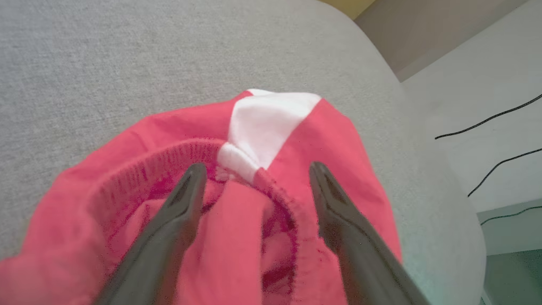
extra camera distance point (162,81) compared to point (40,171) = 2.6 inches
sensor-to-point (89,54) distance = 6.2 inches
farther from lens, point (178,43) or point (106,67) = point (178,43)
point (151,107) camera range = 6.5 inches
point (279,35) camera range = 12.7 inches
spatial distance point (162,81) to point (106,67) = 1.4 inches
